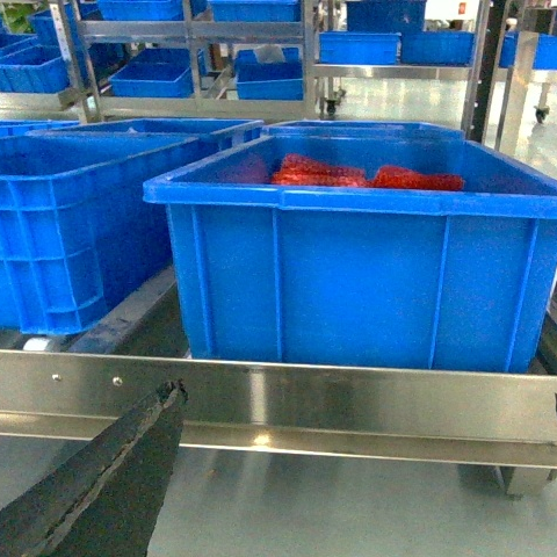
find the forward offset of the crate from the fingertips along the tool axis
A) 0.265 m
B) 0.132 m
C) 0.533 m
A)

